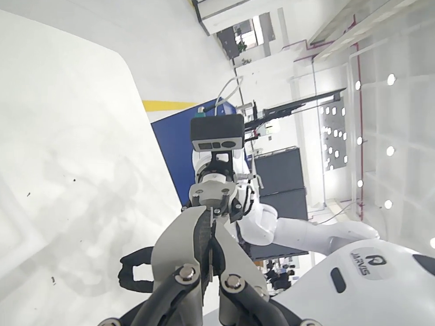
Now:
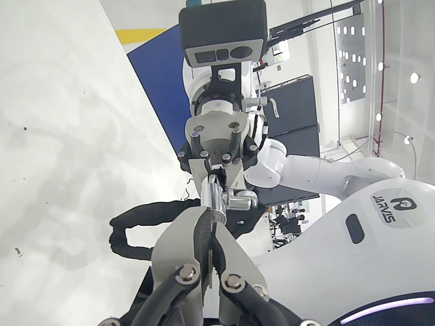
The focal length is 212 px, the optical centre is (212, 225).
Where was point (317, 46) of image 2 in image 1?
[303, 122]
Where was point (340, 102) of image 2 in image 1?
[324, 169]
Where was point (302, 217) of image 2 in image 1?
[292, 272]
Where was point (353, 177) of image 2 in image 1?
[335, 237]
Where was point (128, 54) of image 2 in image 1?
[152, 123]
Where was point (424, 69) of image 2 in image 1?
[399, 143]
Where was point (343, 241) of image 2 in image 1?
[329, 290]
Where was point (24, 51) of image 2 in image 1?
[78, 119]
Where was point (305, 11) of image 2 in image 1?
[293, 96]
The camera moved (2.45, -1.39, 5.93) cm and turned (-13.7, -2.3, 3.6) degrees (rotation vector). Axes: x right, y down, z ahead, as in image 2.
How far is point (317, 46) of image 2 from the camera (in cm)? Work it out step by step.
Match in image 1: (303, 122)
Lens distortion: too large to triangulate
Depth ≈ 473.4 cm
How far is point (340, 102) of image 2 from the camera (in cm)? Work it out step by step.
Match in image 1: (324, 169)
Lens distortion: too large to triangulate
Depth ≈ 535.7 cm
